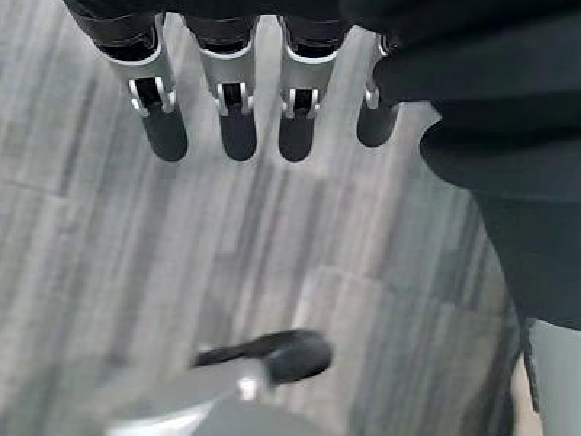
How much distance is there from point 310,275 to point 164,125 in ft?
1.413

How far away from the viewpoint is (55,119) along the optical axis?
1.670 ft

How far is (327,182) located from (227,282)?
0.186 metres

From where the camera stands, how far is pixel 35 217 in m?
0.499

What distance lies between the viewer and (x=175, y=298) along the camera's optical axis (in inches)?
20.96

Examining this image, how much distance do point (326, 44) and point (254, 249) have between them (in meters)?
0.437

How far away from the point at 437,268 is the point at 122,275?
1.373ft

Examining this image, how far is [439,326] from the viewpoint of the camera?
612 mm

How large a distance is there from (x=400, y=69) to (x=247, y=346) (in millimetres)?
522

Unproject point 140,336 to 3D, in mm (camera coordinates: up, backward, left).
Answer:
(-144, -521, 182)

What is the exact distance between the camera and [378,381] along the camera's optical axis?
0.590 metres

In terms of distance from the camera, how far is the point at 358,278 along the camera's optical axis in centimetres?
58.9

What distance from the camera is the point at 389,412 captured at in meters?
0.592

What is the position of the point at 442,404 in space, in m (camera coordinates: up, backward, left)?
(-0.262, -0.608, -0.212)

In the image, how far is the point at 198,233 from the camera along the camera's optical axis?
542mm

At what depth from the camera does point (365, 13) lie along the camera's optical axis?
64mm

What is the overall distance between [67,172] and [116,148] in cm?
6.2

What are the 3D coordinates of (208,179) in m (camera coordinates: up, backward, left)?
(0.047, -0.548, 0.103)
